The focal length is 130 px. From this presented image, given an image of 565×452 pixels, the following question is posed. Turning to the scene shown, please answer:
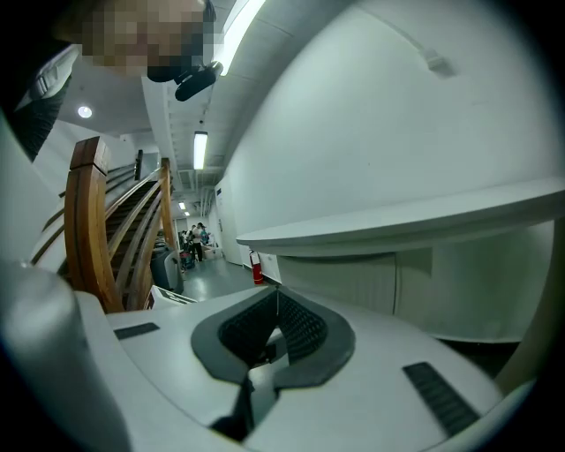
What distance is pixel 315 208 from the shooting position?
889mm

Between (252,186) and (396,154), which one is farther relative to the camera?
(252,186)

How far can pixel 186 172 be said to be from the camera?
2780 millimetres

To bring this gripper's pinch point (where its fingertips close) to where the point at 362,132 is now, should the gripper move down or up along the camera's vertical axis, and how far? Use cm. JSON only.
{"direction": "up", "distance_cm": 50.7}

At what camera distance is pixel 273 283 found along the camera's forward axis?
160.8 centimetres

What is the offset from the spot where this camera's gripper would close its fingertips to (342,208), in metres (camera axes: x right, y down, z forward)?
(0.344, -0.133, 0.611)

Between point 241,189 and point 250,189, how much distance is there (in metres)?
0.36

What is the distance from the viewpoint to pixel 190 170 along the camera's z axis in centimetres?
266.7

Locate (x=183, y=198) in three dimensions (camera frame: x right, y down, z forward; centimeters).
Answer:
(-329.8, -81.0, 374.2)

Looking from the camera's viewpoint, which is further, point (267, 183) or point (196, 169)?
point (196, 169)

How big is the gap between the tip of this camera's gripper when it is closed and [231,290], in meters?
1.92

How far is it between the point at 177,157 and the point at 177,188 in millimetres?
1383

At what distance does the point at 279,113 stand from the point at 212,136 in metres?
1.75

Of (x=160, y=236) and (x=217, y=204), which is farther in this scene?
(x=217, y=204)

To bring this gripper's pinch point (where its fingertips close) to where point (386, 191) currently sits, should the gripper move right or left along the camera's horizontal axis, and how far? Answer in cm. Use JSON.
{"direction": "right", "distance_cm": 47.3}

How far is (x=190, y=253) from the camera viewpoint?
10.085ft

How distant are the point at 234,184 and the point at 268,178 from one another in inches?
48.53

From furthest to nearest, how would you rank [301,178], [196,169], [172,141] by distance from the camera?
[196,169] > [172,141] > [301,178]

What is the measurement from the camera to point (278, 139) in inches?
43.30

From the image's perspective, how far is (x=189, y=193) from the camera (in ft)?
11.91

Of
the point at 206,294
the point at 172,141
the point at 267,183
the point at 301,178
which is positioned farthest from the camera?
the point at 172,141

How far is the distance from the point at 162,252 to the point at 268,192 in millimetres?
1576

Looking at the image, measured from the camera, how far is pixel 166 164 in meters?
1.87

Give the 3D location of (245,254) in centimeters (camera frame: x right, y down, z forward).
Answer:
(-67.3, 56.9, 229.4)

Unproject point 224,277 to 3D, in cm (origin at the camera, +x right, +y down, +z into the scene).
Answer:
(-104.1, 96.9, 214.7)

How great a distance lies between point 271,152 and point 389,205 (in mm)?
1120

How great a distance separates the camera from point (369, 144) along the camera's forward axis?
1.730 feet
